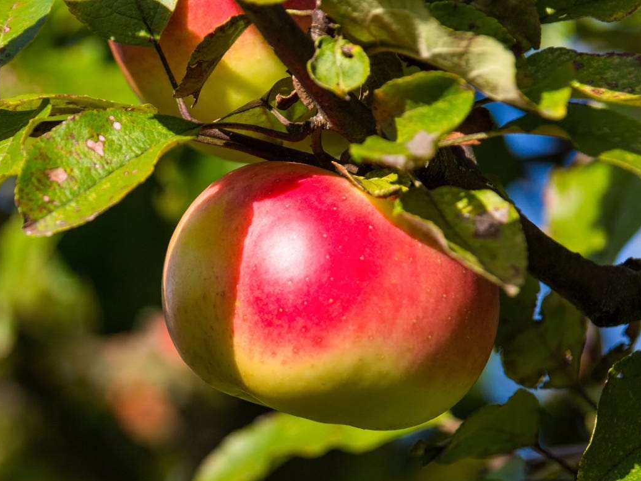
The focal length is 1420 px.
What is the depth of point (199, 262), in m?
0.334
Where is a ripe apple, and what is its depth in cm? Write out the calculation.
Position in the image: (321, 301)
Edge pixels: (171, 240), (484, 366)
Size in pixels = √((484 - 171)² + (366 - 240)²) = 337 px
Physical size ≈ 7.7 cm
Depth = focal length × physical size / size in pixels = 1420 × 7.7 / 337 = 32.4 cm
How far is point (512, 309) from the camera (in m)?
0.414
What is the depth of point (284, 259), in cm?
32.0
